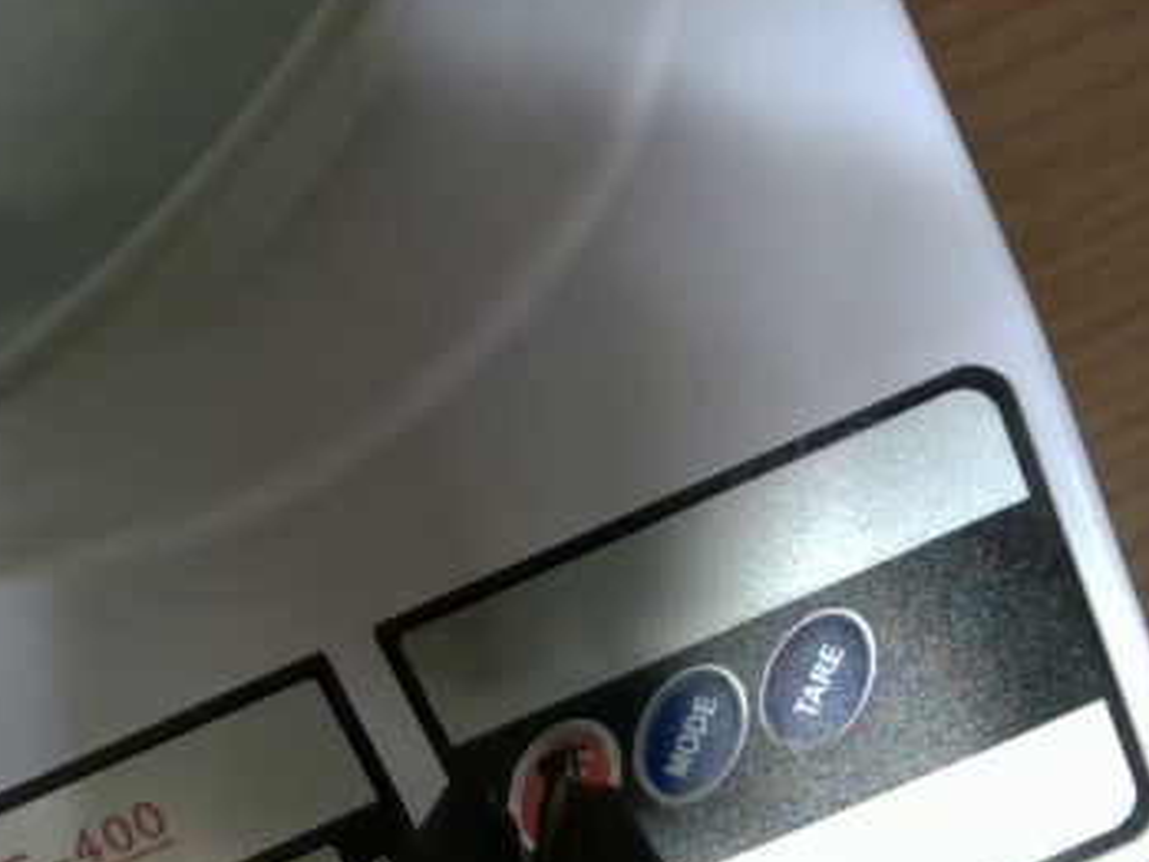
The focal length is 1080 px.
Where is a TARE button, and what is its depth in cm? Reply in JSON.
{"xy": [817, 675], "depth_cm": 11.1}
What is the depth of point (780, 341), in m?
0.11
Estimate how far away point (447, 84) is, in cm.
10.1
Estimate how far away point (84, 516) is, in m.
0.10
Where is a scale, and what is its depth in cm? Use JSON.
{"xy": [582, 457], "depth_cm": 10.7}
